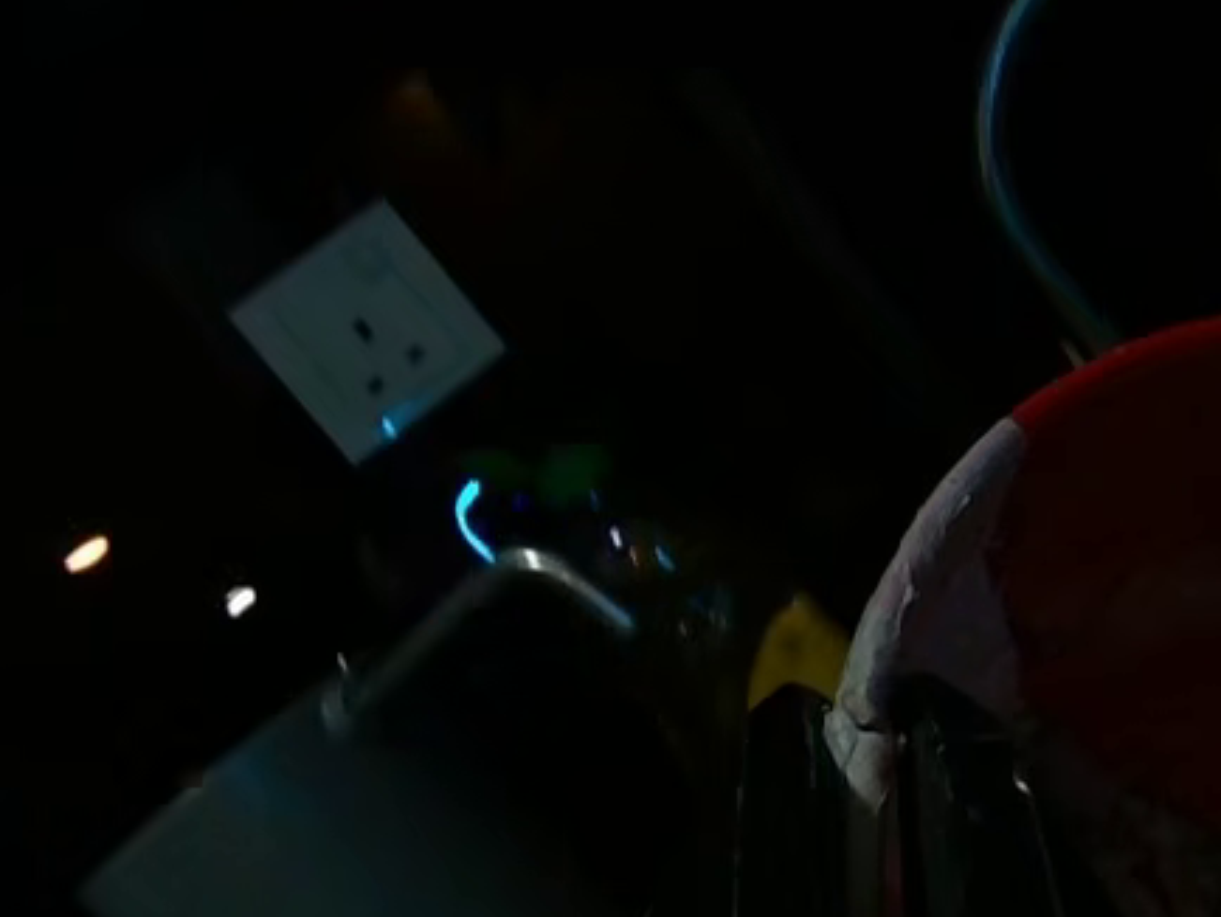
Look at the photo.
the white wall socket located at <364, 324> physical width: 8.0 centimeters
